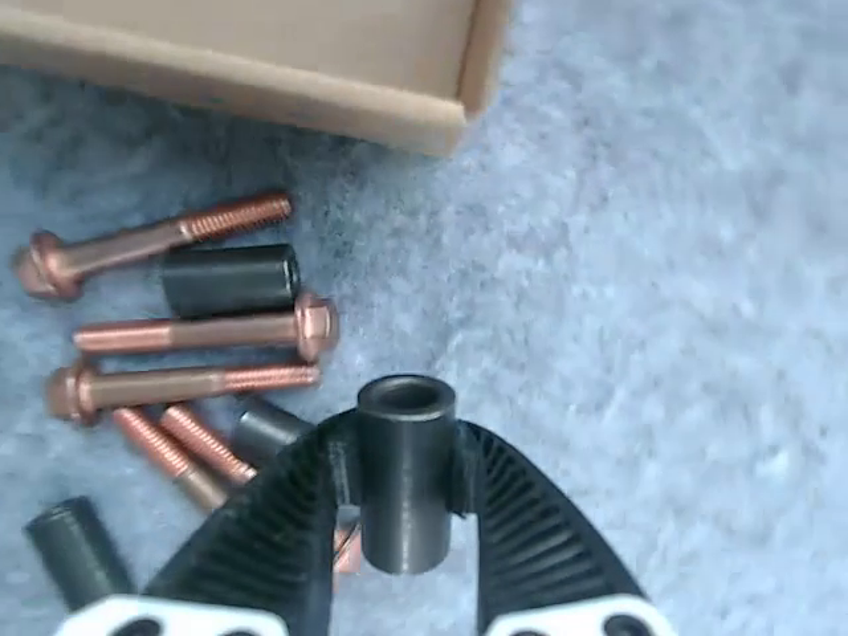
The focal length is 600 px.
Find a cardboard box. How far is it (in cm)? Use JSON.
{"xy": [387, 72], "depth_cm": 17.1}
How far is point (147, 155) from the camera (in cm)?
17.2
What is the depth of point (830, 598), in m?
0.205
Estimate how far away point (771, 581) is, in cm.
20.3
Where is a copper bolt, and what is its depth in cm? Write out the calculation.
Position in the image: (308, 327)
Opposite edges: (85, 327), (337, 327)
Size in the image = 337 - 85 = 252 px
Physical size ≈ 7.3 cm
Depth = focal length * physical size / size in the image = 600 * 7.3 / 252 = 17.4 cm
